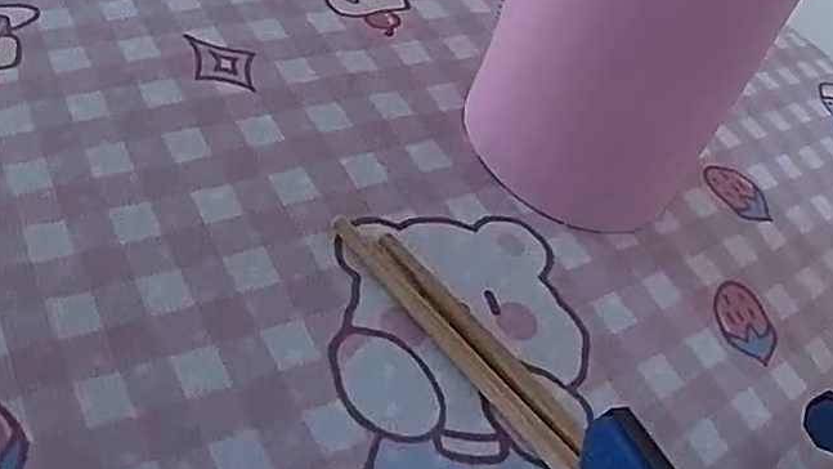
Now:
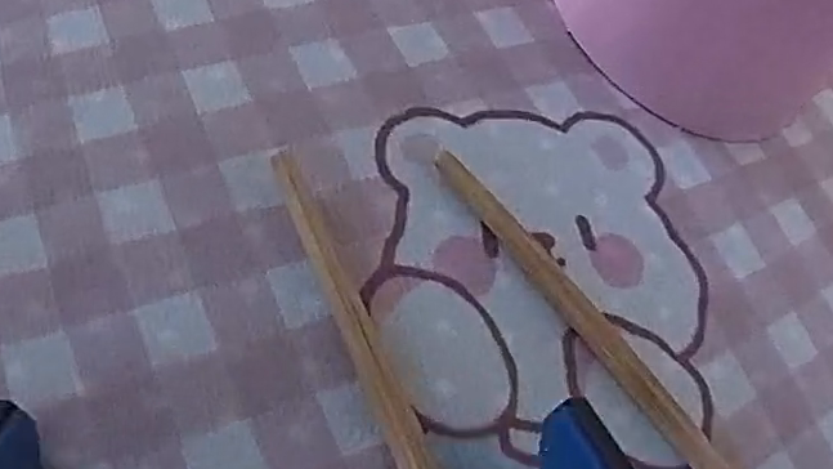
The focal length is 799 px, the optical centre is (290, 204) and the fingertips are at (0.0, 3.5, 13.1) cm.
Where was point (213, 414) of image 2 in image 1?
[230, 427]
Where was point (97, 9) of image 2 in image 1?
[122, 144]
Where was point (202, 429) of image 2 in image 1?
[223, 437]
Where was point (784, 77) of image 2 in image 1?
[645, 187]
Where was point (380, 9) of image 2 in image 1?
[334, 145]
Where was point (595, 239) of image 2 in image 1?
[499, 306]
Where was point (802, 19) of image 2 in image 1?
[657, 142]
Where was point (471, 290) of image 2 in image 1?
[408, 343]
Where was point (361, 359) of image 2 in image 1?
[332, 390]
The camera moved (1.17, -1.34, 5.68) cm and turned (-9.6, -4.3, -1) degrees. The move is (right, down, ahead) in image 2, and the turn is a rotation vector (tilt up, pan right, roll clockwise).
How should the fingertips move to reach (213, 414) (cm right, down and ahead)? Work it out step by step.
Match in image 1: (230, 427)
Lens distortion: small
With the camera's turn undone = (230, 427) rotated by (9.6, 4.3, 1) degrees = (289, 287)
Shift in y = 287 - 414 = -127 px
Pixels from centre = 287 - 204 = 83 px
Depth = (focal length × move down - pixels from centre × move ahead) / shift = (799 × (-1.34) - 83 × 5.68) / (-127) = (-1070.66 - 471.44) / (-127) = -1542.1 / (-127) = 12.1 cm
Right of the camera = (x - centre x) × depth / focal length = (213 - 290) × 12.1 / 799 = -1.2 cm
Down from the camera = (y - centre y) × depth / focal length = (414 - 204) × 12.1 / 799 = 3.2 cm
Offset = (right, down, depth) - fingertips = (-1.2, 3.2, 12.1) - (0.0, 3.5, 13.1) = (-1.2, -0.3, -1.0) cm
Would closing now pinch that exact spot? yes
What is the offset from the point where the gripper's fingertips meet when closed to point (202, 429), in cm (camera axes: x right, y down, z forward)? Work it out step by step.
Match in image 1: (223, 437)
Lens distortion: small
With the camera's turn undone = (223, 437) rotated by (9.6, 4.3, 1) degrees = (282, 296)
Shift in y = 296 - 429 = -133 px
Pixels from centre = 296 - 204 = 92 px
Depth = (focal length × move down - pixels from centre × move ahead) / shift = (799 × (-1.34) - 92 × 5.68) / (-133) = (-1070.66 - 522.56) / (-133) = -1593.22 / (-133) = 12.0 cm
Right of the camera = (x - centre x) × depth / focal length = (202 - 290) × 12.0 / 799 = -1.3 cm
Down from the camera = (y - centre y) × depth / focal length = (429 - 204) × 12.0 / 799 = 3.4 cm
Offset = (right, down, depth) - fingertips = (-1.3, 3.4, 12.0) - (0.0, 3.5, 13.1) = (-1.3, -0.1, -1.1) cm
Would closing now pinch that exact spot? yes
